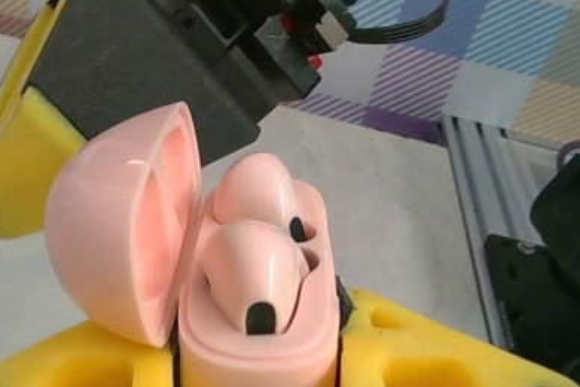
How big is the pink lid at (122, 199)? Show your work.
Actual span ≈ 2.7 cm
Opposite edges: (111, 330), (130, 119)
Apparent span = √((130 - 111)² + (330 - 119)²) = 212 px
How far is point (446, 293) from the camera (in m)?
0.464
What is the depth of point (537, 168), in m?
0.652
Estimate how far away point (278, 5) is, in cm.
14.2
